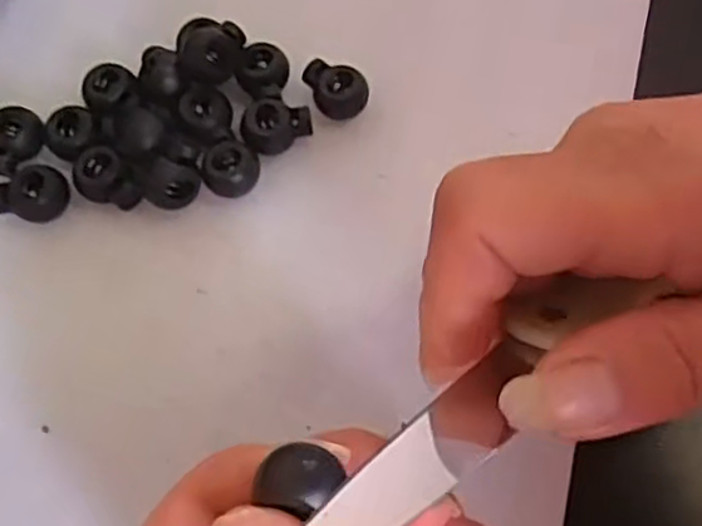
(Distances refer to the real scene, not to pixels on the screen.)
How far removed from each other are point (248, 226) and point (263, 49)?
0.065 m

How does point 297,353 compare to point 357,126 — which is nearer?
point 297,353

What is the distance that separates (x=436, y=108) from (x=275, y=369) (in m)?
0.107

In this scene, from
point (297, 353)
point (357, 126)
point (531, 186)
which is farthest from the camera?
point (357, 126)

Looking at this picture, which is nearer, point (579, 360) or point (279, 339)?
point (579, 360)

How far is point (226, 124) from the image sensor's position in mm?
286

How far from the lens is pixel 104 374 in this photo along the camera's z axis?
0.264 metres

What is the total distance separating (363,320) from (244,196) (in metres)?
0.060

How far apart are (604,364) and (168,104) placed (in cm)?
18.4

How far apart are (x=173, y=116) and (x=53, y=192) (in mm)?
47

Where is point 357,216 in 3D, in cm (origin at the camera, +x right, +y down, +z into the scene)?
(0.2, -1.6, 27.9)

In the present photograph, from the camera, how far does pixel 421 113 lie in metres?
0.290

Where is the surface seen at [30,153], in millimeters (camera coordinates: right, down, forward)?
(-110, -38, 290)

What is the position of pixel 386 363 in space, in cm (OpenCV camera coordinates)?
(1.1, 3.1, 25.5)

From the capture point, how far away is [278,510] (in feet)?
0.530

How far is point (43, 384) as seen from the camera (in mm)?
264

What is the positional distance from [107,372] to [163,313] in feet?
0.081

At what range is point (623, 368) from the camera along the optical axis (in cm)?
16.2

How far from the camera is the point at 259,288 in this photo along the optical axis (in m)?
0.271

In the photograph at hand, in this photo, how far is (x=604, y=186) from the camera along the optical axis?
0.517 ft

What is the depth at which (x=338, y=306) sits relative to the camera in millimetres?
267

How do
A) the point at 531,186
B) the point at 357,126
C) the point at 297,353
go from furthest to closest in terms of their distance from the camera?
the point at 357,126 → the point at 297,353 → the point at 531,186
